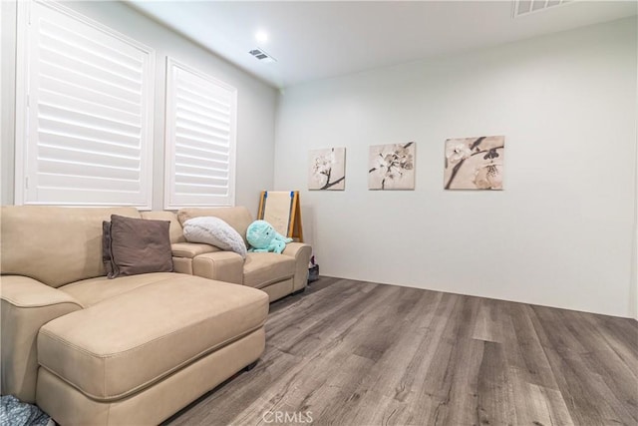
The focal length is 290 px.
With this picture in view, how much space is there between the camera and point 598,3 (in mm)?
2480

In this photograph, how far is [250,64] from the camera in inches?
145

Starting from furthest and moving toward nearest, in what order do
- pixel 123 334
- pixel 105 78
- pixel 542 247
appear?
pixel 542 247
pixel 105 78
pixel 123 334

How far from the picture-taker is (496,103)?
317 centimetres

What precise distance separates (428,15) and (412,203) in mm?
1954

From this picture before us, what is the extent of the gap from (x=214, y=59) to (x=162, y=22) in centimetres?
69

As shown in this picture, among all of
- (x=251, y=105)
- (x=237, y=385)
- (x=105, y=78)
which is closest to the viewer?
(x=237, y=385)

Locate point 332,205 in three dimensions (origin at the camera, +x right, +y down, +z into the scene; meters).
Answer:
(0.19, -0.11, 4.11)

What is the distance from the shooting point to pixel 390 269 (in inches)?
146

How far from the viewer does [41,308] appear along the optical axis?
127 cm

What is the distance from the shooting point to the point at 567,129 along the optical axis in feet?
9.45

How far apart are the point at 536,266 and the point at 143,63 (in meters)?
4.46

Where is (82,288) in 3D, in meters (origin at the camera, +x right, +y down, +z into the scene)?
(-1.47, 0.47, 1.79)

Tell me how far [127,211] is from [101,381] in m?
1.70

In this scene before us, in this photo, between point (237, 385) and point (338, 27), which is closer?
point (237, 385)

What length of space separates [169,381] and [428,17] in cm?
338

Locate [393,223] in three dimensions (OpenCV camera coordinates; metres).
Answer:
(0.96, 0.14, 3.71)

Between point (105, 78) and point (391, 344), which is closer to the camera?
point (391, 344)

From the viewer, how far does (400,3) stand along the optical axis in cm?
250

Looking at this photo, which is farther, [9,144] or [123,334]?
[9,144]

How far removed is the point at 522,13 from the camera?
2607mm

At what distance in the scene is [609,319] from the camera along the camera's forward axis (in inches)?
104

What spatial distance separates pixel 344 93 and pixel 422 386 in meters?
3.58
